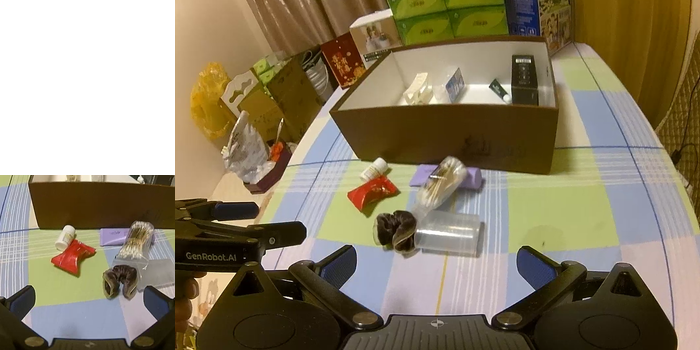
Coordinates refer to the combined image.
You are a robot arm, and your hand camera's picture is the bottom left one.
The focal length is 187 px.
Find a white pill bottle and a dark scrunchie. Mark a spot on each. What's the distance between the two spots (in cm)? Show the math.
White pill bottle: pixel (64, 237), depth: about 34.8 cm
Dark scrunchie: pixel (119, 280), depth: about 29.3 cm
Offset in the image plane: about 11.8 cm
Depth offset = 34.8 - 29.3 = 5.5 cm
Distance = sqrt(offset in the image plane^2 + depth offset^2) = sqrt(11.8^2 + 5.5^2) = 13.0 cm
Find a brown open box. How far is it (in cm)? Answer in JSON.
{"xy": [116, 205], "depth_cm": 34.1}
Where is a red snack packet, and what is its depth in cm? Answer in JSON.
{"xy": [73, 255], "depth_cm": 32.0}
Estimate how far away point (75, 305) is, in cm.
29.3
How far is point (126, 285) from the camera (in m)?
0.285
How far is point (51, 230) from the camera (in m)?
0.389
